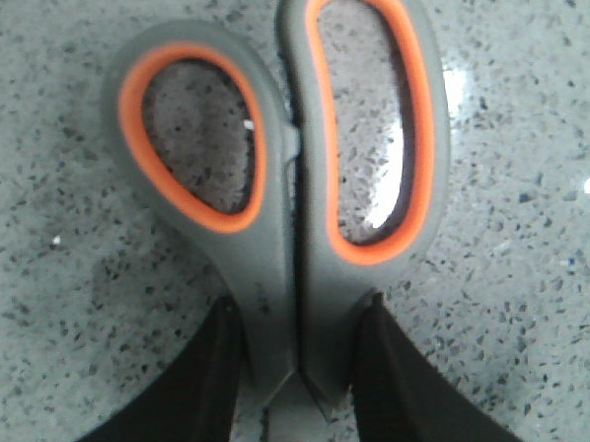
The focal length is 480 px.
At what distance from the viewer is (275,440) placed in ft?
0.405

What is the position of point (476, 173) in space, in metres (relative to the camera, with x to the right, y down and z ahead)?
(0.045, -0.012, 0.121)

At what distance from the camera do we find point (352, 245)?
0.113 metres

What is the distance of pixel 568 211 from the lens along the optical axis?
12.3 cm

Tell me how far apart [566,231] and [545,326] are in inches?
1.00

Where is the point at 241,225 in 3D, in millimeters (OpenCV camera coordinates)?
(-12, 1, 110)

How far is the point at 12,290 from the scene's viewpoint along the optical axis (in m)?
0.125

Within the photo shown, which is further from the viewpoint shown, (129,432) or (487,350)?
(487,350)

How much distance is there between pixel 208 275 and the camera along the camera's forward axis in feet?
0.409

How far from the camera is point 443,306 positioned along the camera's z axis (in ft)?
0.418

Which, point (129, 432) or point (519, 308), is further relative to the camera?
point (519, 308)

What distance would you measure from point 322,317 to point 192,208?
3.9cm

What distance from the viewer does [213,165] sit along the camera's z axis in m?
0.119

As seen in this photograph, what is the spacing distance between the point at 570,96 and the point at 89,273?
0.415ft

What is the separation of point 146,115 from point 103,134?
11 mm

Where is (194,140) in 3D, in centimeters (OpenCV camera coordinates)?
(-2.4, -2.0, 11.8)

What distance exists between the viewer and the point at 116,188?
12.0cm

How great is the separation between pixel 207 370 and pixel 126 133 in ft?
0.191

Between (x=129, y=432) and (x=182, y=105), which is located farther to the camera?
(x=182, y=105)

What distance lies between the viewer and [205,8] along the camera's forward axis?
0.368 feet

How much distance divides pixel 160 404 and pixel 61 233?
2.60 inches
